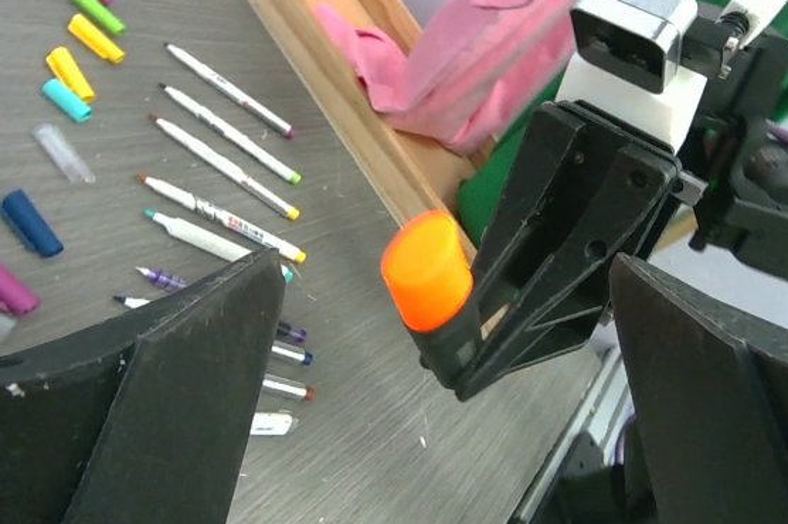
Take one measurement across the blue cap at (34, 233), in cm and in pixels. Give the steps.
Physical size ~ 4.0 cm
Endpoints: (7, 197), (50, 255)
Size in the image = sqrt((50 - 7)**2 + (255 - 197)**2) = 72 px
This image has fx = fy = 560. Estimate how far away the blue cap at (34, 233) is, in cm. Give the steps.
Depth = focal length * physical size / size in the image = 560 * 4.0 / 72 = 31.1 cm
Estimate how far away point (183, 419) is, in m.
0.092
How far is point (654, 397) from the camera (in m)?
0.114
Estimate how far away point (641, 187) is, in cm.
21.9
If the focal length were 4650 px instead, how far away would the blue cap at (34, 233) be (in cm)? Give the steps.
Depth = focal length * physical size / size in the image = 4650 * 4.0 / 72 = 258.3 cm
